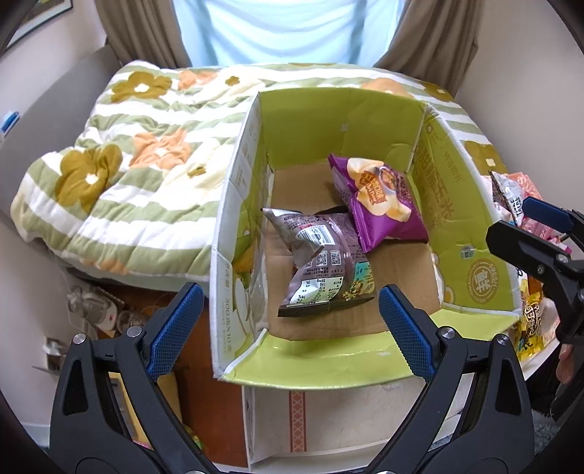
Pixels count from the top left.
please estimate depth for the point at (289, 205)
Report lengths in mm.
I'd say 302 millimetres.
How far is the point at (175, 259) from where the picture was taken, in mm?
455 millimetres.
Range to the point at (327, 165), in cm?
It's 33.3 centimetres away.
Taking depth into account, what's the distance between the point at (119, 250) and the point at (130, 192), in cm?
My estimate is 18.3 centimetres.
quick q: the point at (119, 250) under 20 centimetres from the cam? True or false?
False
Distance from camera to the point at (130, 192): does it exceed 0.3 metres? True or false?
True
